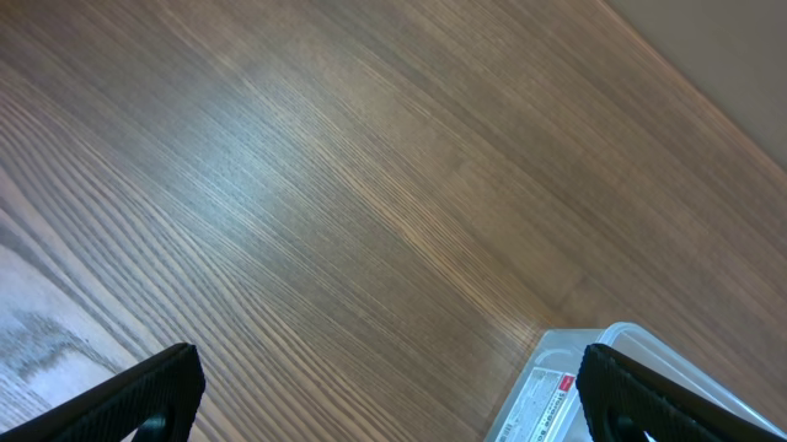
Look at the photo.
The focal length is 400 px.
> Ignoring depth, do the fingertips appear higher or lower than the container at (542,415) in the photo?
higher
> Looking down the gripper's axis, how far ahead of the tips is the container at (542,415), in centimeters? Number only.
12.6
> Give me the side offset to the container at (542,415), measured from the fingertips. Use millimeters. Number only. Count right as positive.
108
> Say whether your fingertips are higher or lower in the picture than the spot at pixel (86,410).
higher
